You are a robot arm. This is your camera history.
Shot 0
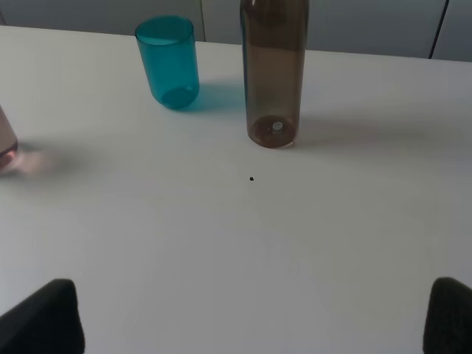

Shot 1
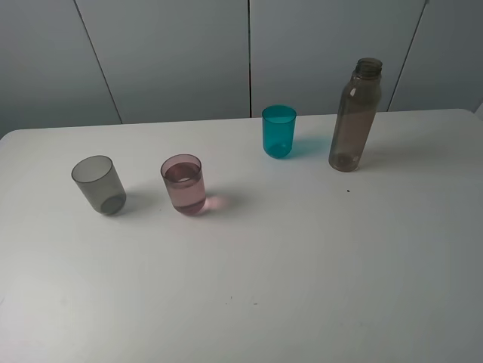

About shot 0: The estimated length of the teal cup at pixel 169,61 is 114 millimeters.
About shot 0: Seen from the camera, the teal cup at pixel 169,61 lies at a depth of 537 millimeters.
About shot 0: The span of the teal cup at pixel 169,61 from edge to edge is 64 millimeters.
